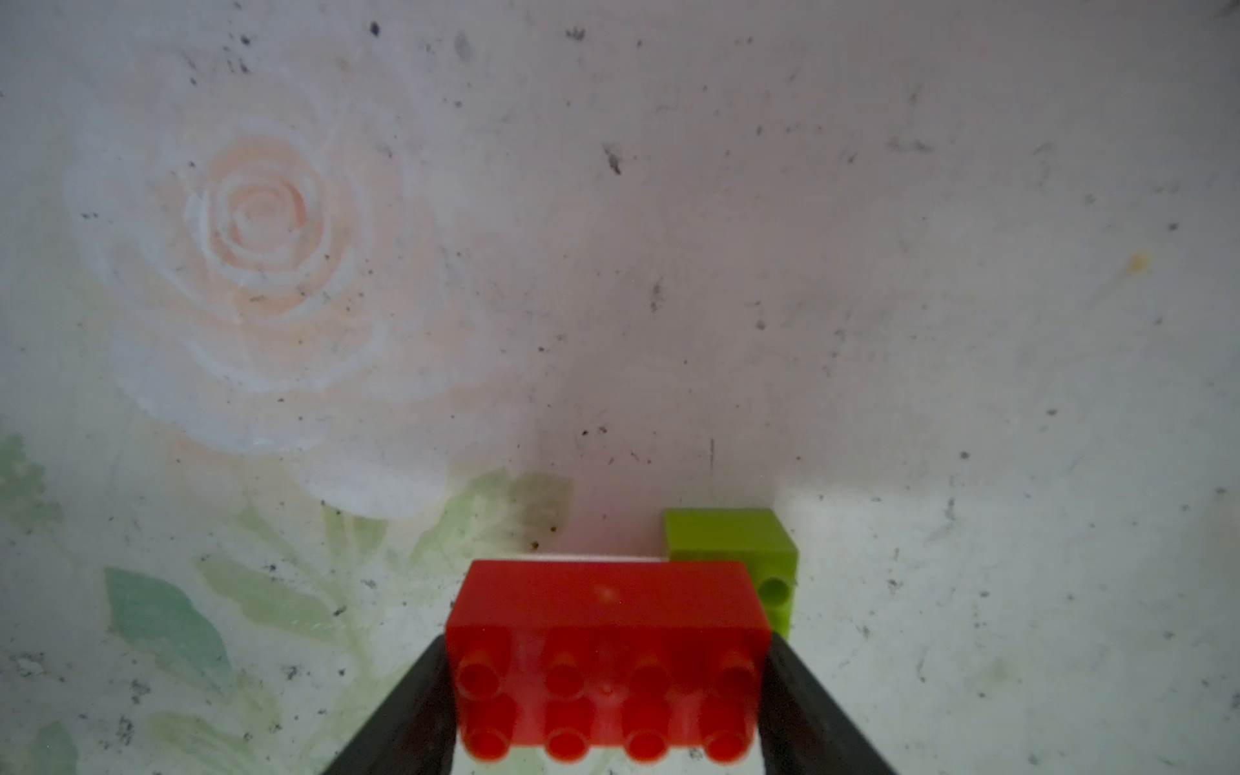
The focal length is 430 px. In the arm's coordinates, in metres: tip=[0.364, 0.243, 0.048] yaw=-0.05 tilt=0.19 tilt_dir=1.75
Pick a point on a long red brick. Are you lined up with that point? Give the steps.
Long red brick: pixel (603, 604)
Where the gripper would land: (611, 652)
Gap right in the picture ≈ -0.001 m
Gap up in the picture ≈ 0.015 m
Picture right, in the arm's axes = (cos(yaw), sin(yaw)) = (cos(-0.05), sin(-0.05)) = (0.999, -0.050)
Picture up, in the arm's axes = (-sin(yaw), cos(yaw)) = (0.050, 0.999)
Move = gap right * picture right + gap up * picture up = -0.001 * (0.999, -0.050) + 0.015 * (0.050, 0.999) = (0.000, 0.015) m
New position = tip + move = (0.364, 0.243) + (0.000, 0.015) = (0.364, 0.258) m
Distance to move = sqrt(0.000^2 + 0.015^2) = 0.015 m
Lined up (within 0.02 m)? 0.015 < 0.02, so yes
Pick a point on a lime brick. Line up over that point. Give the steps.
Lime brick: pixel (732, 535)
Where the gripper would land: (611, 652)
Gap right in the picture ≈ 0.030 m
Gap up in the picture ≈ 0.014 m
Picture right, in the arm's axes = (cos(yaw), sin(yaw)) = (cos(-0.05), sin(-0.05)) = (0.999, -0.050)
Picture up, in the arm's axes = (-sin(yaw), cos(yaw)) = (0.050, 0.999)
Move = gap right * picture right + gap up * picture up = 0.030 * (0.999, -0.050) + 0.014 * (0.050, 0.999) = (0.031, 0.012) m
New position = tip + move = (0.364, 0.243) + (0.031, 0.012) = (0.395, 0.255) m
Distance to move = sqrt(0.031^2 + 0.012^2) = 0.033 m
Lined up already (within 0.02 m)? 0.033 >= 0.02, so no
